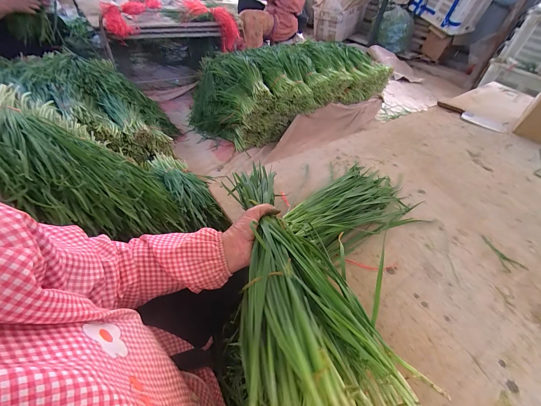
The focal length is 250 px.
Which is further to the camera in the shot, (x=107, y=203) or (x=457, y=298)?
(x=107, y=203)

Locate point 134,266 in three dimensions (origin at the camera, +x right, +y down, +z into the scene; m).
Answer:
(-0.175, 0.081, 0.315)

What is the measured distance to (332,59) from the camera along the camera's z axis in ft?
4.742

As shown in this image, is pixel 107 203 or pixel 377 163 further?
pixel 377 163

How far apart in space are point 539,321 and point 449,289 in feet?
0.540

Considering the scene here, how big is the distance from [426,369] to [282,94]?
1.166 metres

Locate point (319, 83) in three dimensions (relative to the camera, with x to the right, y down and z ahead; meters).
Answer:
(0.266, -0.646, 1.328)

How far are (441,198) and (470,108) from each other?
2.410 ft

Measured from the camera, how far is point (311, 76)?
4.337 ft

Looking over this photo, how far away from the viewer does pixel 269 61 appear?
1.314 metres

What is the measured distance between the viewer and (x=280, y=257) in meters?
0.325

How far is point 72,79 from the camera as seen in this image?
106.1cm

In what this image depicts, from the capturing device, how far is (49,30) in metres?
1.213

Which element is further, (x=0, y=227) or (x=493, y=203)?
(x=493, y=203)

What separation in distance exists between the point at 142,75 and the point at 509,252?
2.320 metres

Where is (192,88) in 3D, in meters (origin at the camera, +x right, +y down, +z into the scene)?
(-0.523, -0.769, 1.652)

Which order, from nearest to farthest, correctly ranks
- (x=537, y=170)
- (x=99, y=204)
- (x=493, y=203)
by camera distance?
(x=99, y=204), (x=493, y=203), (x=537, y=170)

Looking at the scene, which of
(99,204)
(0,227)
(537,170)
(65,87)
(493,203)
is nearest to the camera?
(0,227)

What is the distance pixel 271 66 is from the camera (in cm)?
129.4

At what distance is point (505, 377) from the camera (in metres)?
0.404

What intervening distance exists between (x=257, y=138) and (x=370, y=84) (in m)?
0.767

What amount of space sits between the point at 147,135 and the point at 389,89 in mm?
2090

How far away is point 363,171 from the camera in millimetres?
720
